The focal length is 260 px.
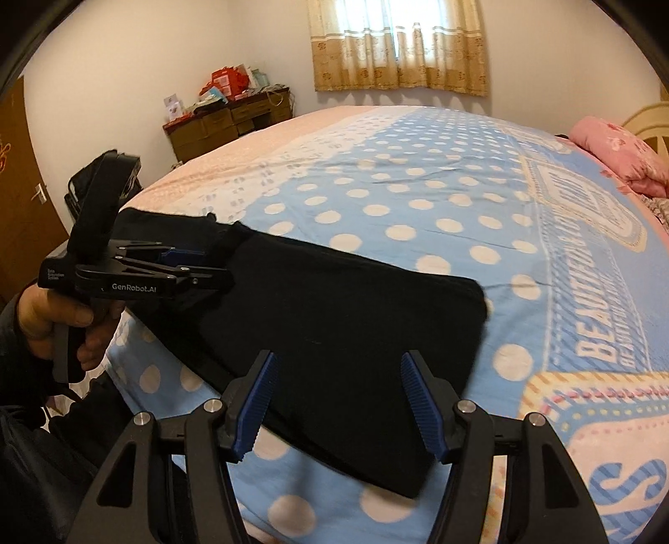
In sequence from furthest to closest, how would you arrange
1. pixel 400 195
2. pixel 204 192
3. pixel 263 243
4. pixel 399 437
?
pixel 204 192 → pixel 400 195 → pixel 263 243 → pixel 399 437

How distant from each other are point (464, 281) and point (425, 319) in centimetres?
4.3

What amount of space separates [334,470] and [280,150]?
664mm

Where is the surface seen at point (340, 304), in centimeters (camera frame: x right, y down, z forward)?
(0.3, 1.1, 18.2)

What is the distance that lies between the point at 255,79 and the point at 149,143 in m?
1.262

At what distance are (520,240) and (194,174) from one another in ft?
2.232

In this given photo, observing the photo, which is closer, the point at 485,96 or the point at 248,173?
the point at 248,173

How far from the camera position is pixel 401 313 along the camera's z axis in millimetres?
167

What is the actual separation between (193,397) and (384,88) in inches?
94.65

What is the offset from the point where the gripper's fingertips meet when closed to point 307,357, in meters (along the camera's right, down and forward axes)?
(-0.021, 0.009, 0.034)

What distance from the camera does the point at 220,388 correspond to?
0.167m

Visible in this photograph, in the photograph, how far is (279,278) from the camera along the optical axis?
20.9cm

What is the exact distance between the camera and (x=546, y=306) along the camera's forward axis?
6.39 inches

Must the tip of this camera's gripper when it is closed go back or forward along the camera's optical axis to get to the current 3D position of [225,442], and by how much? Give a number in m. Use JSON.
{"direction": "back", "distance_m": 0.069}

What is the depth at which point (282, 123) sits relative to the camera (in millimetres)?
1027

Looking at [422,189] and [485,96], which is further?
[485,96]

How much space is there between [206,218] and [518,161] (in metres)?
0.611

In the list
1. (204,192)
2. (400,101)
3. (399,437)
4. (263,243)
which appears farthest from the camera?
(400,101)

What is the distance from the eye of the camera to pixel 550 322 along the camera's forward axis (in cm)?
15.2

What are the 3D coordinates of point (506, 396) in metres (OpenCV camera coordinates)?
(0.110, 0.070, 0.129)

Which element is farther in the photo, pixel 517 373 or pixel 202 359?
pixel 202 359

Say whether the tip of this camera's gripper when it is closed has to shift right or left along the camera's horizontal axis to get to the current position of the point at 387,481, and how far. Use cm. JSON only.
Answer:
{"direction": "right", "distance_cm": 2.6}

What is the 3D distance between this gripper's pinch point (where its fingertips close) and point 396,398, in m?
0.043

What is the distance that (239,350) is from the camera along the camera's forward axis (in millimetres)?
178

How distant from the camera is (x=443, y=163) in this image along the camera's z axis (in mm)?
394

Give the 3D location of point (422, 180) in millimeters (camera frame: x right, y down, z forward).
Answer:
(128, -163, 349)

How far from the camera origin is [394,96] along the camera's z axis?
5.753 feet
